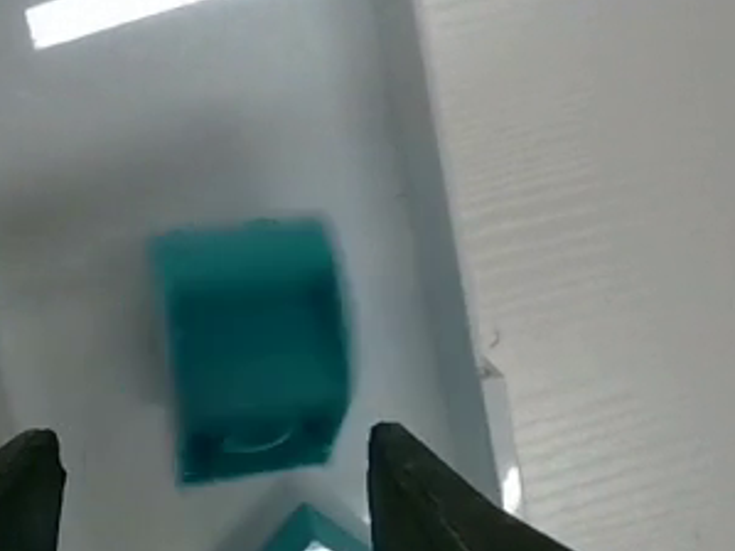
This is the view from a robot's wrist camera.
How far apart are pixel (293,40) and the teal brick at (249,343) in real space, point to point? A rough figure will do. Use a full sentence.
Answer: Going straight from pixel (293,40) to the teal brick at (249,343) covers 7 centimetres.
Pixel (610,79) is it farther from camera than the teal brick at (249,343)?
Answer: Yes.
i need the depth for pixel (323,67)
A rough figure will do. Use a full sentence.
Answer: From the lens, pixel (323,67) is about 21 centimetres away.
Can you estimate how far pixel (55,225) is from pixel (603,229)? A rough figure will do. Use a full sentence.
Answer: Measured in 3D, the distance from pixel (603,229) to pixel (55,225) is 12 centimetres.
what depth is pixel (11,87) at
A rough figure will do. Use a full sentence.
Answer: Relative to the camera, pixel (11,87) sits at a depth of 20 centimetres.
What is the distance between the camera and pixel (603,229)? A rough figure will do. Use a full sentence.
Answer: In camera coordinates, pixel (603,229) has a depth of 23 centimetres.
